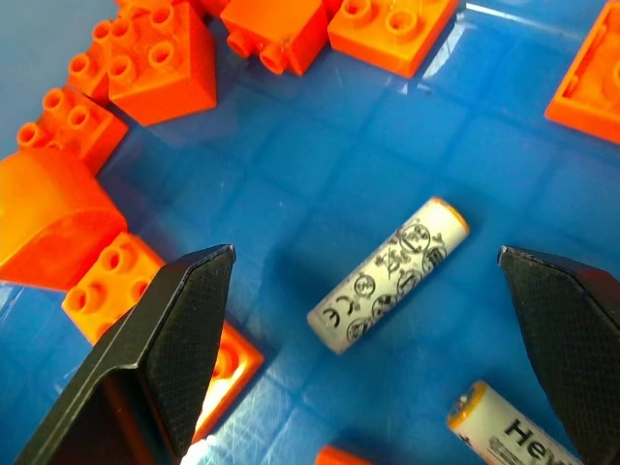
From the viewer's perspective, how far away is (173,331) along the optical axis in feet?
0.222

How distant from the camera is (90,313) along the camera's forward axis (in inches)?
4.56

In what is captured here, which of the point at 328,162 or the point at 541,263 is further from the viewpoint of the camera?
the point at 328,162

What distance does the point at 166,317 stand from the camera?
66 mm

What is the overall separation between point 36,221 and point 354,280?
91mm

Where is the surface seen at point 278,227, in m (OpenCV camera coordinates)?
(-0.009, -0.002, 0.122)

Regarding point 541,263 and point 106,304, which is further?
point 106,304

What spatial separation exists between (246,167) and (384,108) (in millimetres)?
49

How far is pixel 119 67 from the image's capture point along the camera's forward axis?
0.421 feet

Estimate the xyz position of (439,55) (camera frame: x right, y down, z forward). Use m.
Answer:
(0.043, -0.057, 0.123)

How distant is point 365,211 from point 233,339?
0.178 feet

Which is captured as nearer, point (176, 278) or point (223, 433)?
point (176, 278)

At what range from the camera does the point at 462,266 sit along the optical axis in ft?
0.349

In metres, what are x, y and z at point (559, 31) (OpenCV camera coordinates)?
(0.076, -0.061, 0.114)

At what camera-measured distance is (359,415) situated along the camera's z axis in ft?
0.337

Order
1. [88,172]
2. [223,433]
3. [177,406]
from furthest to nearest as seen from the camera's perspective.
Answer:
[88,172]
[223,433]
[177,406]

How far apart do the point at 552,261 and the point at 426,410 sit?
0.161ft

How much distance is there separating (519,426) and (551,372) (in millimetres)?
19

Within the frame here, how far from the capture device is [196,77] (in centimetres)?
12.5

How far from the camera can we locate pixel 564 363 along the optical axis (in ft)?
0.243

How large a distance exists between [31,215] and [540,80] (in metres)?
0.154

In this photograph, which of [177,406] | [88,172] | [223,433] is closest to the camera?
[177,406]

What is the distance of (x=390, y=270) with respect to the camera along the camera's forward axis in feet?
0.333
